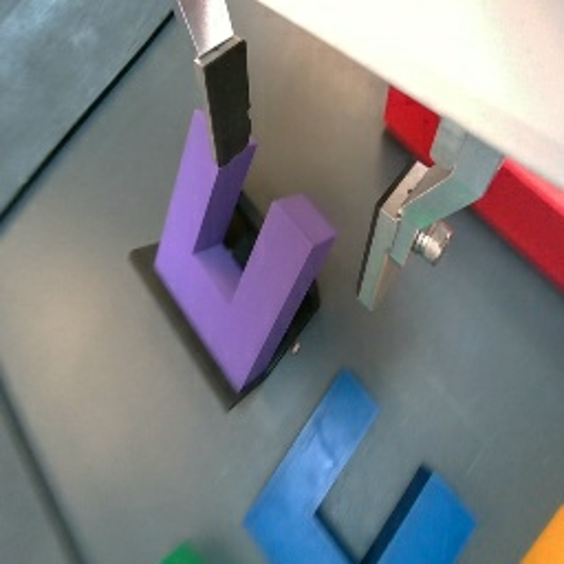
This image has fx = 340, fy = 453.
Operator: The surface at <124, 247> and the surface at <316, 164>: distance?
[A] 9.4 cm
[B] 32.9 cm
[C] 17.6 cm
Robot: C
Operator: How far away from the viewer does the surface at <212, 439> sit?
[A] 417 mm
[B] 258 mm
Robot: B
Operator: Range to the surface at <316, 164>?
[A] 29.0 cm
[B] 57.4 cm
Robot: A
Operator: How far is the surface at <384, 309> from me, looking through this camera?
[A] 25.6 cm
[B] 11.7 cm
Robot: A
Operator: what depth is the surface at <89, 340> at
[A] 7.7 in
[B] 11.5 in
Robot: B
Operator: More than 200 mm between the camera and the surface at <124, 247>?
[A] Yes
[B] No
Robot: A
